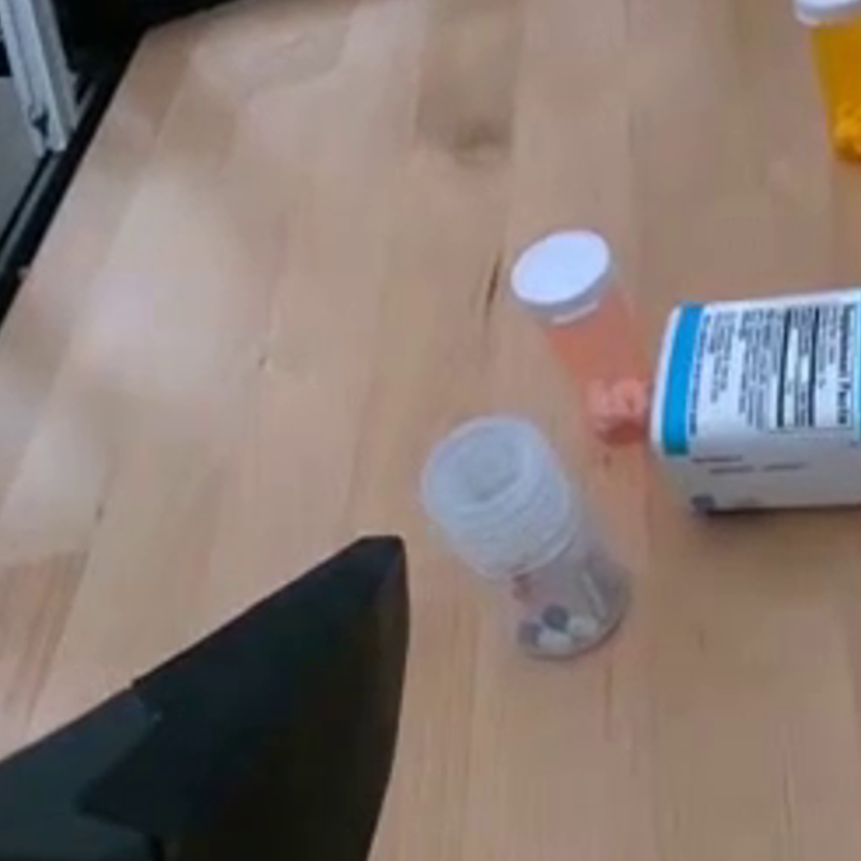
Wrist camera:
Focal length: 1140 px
the white bottle near [824, 393] camera range: 26.8 cm
lens-to-pink bottle near [558, 278] distance: 29.0 cm
the pink bottle near [558, 278] physical width: 2.2 cm
